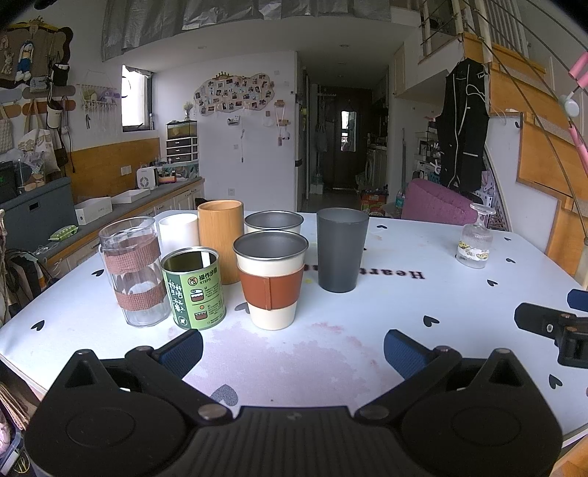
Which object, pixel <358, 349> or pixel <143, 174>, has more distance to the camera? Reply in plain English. Pixel <143, 174> lies farther out.
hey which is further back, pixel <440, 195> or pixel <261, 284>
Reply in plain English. Pixel <440, 195> is more distant.
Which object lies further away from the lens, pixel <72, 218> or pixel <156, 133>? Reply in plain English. Looks like pixel <156, 133>.
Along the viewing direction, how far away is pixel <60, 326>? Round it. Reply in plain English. I'd say 30cm.
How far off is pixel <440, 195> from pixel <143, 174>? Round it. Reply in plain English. It comes to 259cm.
